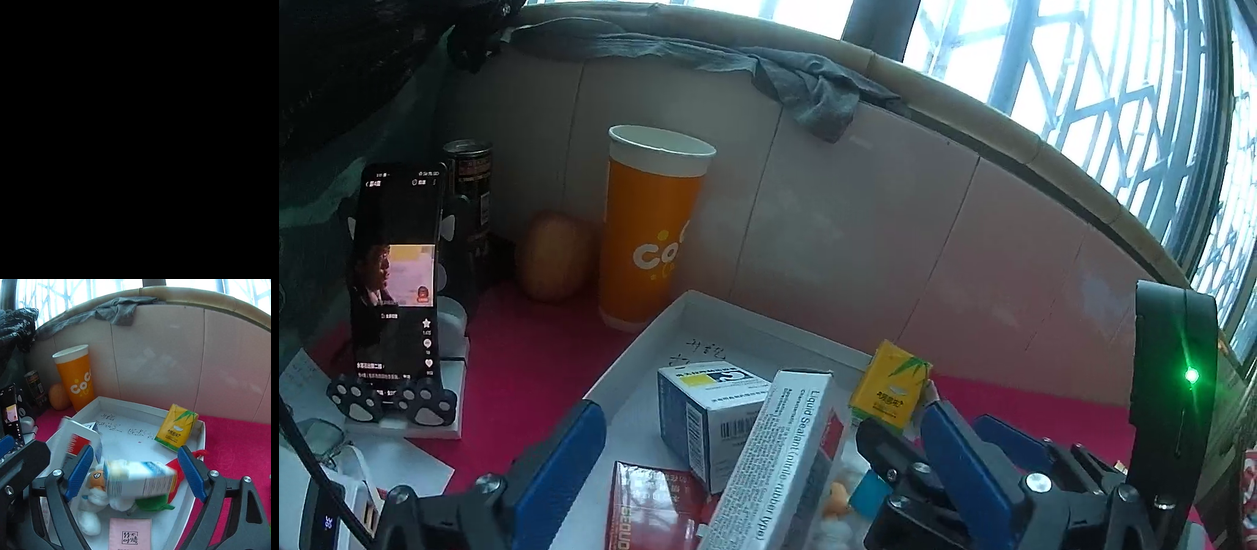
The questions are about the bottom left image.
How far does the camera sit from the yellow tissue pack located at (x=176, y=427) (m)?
0.206 metres
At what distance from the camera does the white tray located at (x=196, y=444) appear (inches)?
8.9 inches
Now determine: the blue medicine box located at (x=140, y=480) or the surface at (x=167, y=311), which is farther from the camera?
The surface at (x=167, y=311)
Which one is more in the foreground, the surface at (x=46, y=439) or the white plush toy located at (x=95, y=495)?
The white plush toy located at (x=95, y=495)
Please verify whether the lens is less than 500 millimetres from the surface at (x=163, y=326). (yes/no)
Yes
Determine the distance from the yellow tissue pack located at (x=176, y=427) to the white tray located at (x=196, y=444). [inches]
2.6 inches
